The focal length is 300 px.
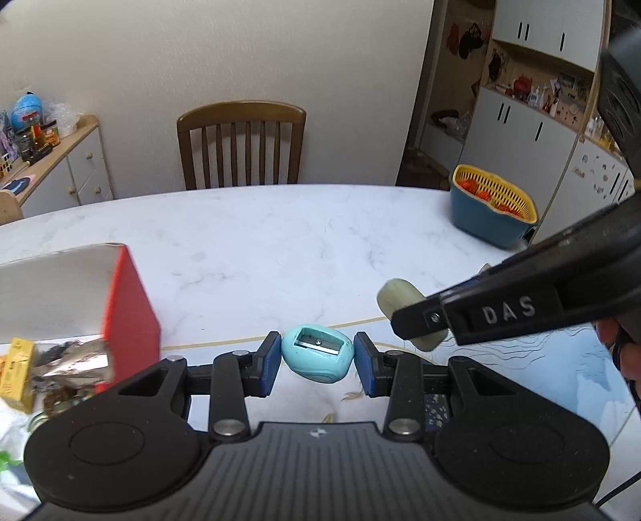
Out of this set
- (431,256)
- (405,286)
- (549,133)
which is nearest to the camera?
(405,286)

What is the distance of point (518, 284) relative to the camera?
75 mm

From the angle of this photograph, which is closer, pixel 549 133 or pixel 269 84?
pixel 269 84

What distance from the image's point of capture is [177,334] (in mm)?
275

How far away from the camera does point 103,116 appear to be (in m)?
0.786

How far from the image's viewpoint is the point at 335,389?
9.99 inches

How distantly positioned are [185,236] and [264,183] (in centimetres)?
80.2

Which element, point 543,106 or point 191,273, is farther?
point 543,106

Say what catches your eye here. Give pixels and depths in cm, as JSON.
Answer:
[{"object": "teal pencil sharpener", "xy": [317, 353], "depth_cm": 14.5}]

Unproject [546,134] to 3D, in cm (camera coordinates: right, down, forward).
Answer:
(156.3, -91.1, 145.6)

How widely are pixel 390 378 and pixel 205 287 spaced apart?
27.5cm

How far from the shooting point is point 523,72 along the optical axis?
1681mm

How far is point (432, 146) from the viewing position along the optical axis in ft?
8.816

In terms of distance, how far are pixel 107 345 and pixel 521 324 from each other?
20.2 cm

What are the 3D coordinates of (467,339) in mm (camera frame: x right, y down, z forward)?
(58, 28, 103)

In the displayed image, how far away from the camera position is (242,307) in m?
0.311

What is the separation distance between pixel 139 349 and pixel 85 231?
318 millimetres

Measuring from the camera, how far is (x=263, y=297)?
1.069ft
